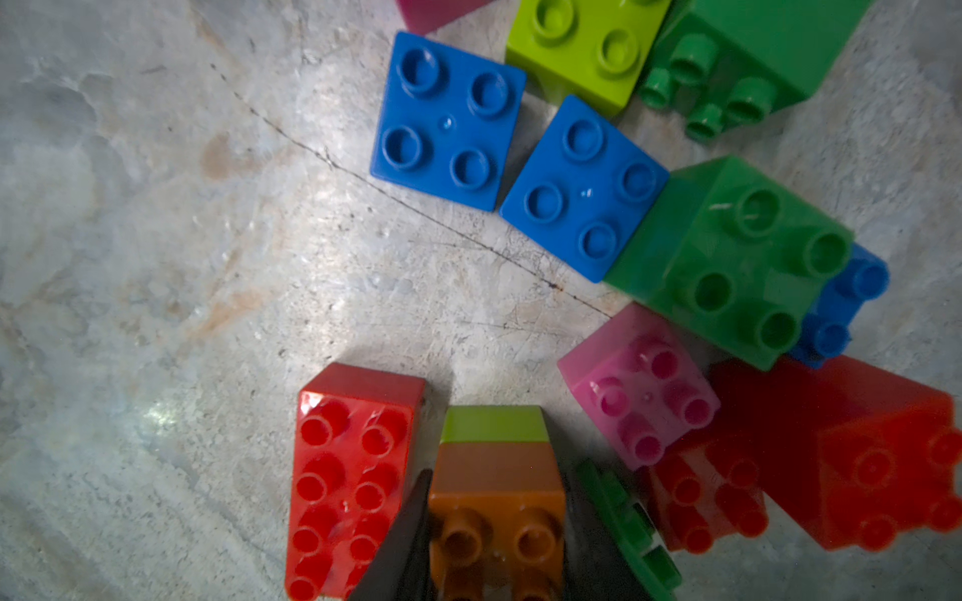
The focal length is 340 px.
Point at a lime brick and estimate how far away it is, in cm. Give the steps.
Pixel: (494, 423)
Endpoints: (444, 425), (545, 424)
Size in pixels = sqrt((545 - 444)^2 + (425 - 424)^2) = 101 px
Physical size: about 3.1 cm
Depth = focal length * physical size / size in pixels = 340 * 3.1 / 101 = 10.4 cm
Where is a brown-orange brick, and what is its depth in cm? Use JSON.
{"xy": [497, 483], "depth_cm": 7.9}
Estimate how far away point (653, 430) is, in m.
0.092
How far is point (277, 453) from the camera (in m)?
0.116
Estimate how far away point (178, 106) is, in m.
0.092
